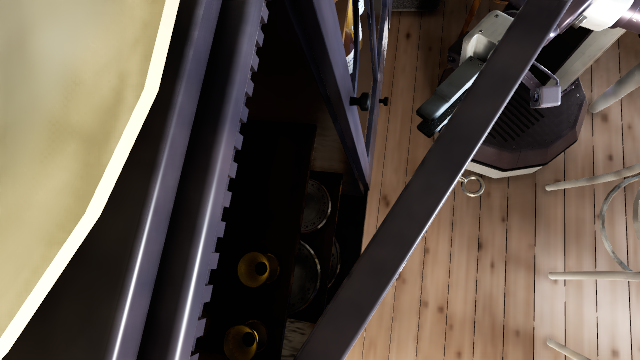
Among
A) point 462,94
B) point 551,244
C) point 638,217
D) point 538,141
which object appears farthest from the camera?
point 551,244

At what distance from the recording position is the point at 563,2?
6.11 inches

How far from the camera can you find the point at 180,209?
11.5cm

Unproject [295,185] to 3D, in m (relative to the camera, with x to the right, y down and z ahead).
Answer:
(-0.037, 0.008, 0.499)

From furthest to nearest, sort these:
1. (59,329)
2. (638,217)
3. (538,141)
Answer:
(538,141), (638,217), (59,329)

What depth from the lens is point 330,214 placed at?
79.3 centimetres

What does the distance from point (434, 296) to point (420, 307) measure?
0.073 m

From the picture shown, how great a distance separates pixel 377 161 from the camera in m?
1.539

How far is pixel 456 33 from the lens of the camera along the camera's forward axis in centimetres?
160.7

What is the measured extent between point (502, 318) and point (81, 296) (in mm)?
1516

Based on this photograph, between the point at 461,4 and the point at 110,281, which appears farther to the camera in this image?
the point at 461,4

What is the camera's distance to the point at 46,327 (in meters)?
0.101

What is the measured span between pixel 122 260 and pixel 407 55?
1.730m

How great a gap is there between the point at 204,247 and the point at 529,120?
137.1cm

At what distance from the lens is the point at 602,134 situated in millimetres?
1375

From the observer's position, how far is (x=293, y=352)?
0.522m

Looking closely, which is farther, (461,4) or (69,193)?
(461,4)

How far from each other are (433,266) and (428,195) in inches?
53.50

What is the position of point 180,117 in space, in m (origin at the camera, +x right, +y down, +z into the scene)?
(-0.048, -0.021, 0.113)

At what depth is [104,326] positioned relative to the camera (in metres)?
0.097

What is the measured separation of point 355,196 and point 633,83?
3.451 ft

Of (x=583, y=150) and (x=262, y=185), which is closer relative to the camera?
(x=262, y=185)

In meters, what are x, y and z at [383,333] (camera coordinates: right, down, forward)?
(0.262, 0.633, 1.367)
